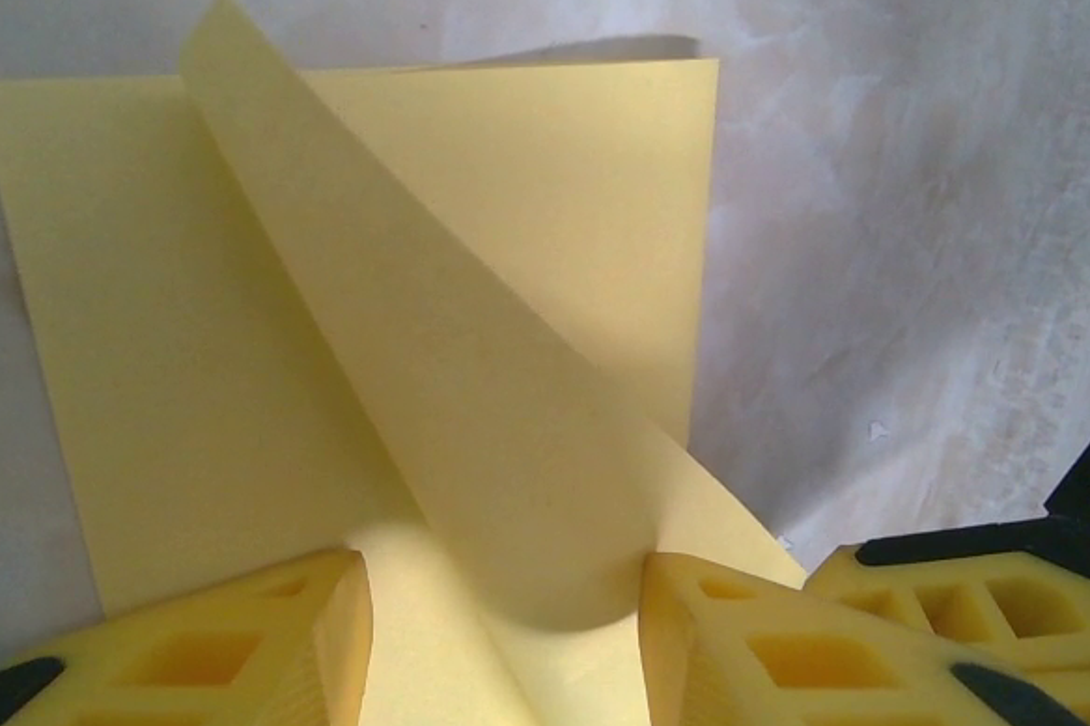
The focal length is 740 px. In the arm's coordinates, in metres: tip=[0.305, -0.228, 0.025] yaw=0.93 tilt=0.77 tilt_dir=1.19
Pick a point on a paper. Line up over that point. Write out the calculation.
Paper: pixel (525, 185)
Where the gripper would land: (499, 586)
Error right in the picture ≈ 0.013 m
Error up in the picture ≈ 0.050 m
Picture right, in the arm's axes = (cos(yaw), sin(yaw)) = (cos(0.93), sin(0.93)) = (0.598, 0.802)
Picture up, in the arm's axes = (-sin(yaw), cos(yaw)) = (-0.802, 0.598)
Move = error right · picture right + error up · picture up = 0.013 · (0.598, 0.802) + 0.050 · (-0.802, 0.598) = (-0.032, 0.040) m
Goal = tip + move = (0.305, -0.228) + (-0.032, 0.040) = (0.273, -0.188) m
Distance to move = √((-0.032)² + 0.040²) = 0.051 m
Lined up to begin with (within 0.02 m)? 0.051 ≥ 0.02, so no
